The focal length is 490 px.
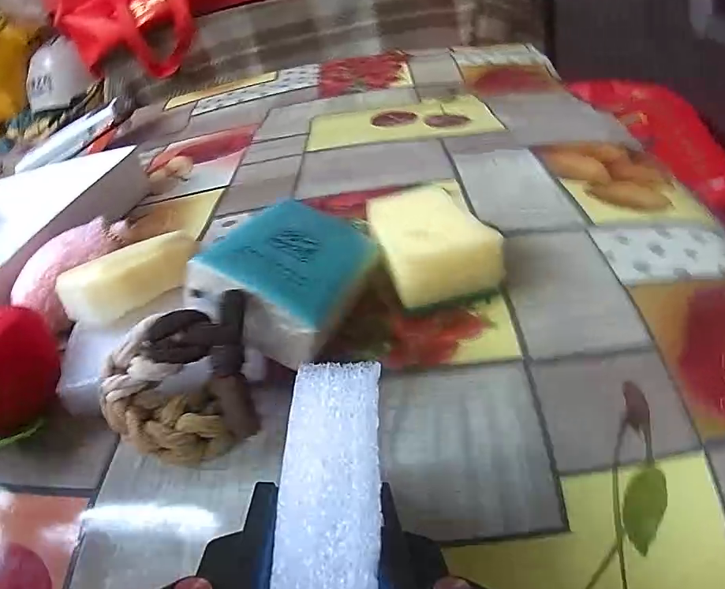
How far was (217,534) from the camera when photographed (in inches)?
5.15

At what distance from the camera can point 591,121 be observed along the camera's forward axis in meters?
0.366

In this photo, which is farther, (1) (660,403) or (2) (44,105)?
(2) (44,105)

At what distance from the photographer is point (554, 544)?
0.380 feet

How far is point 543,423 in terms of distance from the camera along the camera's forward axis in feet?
0.488

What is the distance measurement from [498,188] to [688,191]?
13.3 cm

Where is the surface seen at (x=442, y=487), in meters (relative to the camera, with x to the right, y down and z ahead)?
(0.025, 0.057, 0.136)

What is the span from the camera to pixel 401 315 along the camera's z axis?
0.200 metres

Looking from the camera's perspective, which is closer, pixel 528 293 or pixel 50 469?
pixel 50 469

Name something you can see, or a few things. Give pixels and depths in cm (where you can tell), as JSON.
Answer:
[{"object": "table", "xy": [493, 477], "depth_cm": 13.6}, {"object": "white foam strip", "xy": [327, 469], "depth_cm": 10.7}, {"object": "braided rope toy", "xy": [177, 406]}]

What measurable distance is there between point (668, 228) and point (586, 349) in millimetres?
111

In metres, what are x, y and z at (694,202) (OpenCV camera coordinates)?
(0.205, -0.065, 0.247)

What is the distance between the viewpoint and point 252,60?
72.3 centimetres

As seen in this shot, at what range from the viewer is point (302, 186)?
0.322 metres

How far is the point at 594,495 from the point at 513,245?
0.133 metres

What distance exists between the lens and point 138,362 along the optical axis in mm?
144

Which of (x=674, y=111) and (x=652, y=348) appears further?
(x=674, y=111)

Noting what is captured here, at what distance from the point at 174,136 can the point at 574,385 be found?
494mm
